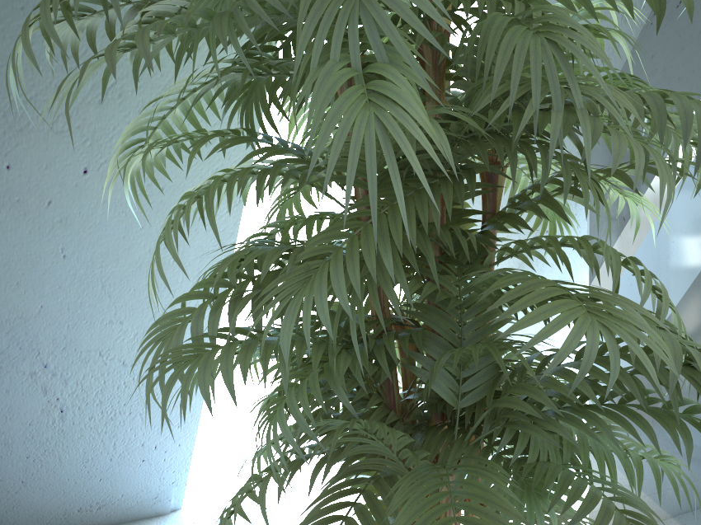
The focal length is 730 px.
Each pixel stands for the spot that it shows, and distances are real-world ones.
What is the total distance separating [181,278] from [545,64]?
1583 mm

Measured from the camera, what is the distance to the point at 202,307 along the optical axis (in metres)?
0.89

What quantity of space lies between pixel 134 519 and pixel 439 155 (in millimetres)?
2296

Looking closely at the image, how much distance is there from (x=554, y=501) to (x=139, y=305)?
4.92 feet

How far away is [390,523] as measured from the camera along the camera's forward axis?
1.02m

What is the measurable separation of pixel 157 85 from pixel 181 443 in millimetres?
1362

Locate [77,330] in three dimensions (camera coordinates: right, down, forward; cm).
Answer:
(-75, 19, 203)

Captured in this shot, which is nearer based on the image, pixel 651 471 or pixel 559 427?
pixel 559 427

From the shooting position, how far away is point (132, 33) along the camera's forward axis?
2.48ft

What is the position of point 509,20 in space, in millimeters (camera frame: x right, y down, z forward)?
(147, -224, 678)

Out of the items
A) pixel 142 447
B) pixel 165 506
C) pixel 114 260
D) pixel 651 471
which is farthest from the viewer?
pixel 165 506

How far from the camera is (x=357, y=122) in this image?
2.09 ft

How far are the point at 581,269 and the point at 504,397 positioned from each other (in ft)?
5.27

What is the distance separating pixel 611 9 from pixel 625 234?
1215 millimetres

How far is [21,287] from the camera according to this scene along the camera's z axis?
1.87 m

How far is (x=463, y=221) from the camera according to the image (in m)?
1.06

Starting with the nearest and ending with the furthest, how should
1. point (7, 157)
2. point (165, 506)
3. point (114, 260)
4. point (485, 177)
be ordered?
point (485, 177), point (7, 157), point (114, 260), point (165, 506)

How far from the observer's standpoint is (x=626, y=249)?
7.26ft

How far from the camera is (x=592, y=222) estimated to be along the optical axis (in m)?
2.33

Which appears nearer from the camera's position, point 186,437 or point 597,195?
point 597,195

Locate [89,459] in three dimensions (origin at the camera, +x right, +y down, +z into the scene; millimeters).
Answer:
(-855, 647, 2405)

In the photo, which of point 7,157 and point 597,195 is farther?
point 7,157

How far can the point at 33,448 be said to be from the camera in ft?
7.44
